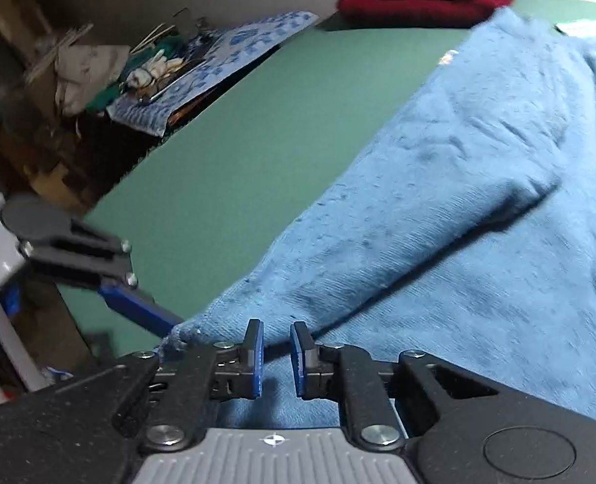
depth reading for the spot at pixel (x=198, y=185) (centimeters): 36
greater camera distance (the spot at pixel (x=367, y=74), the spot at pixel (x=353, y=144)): spot at pixel (x=367, y=74)
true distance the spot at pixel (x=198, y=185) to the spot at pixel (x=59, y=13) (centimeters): 194
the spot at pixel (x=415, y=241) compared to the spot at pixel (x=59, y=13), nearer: spot at pixel (x=415, y=241)
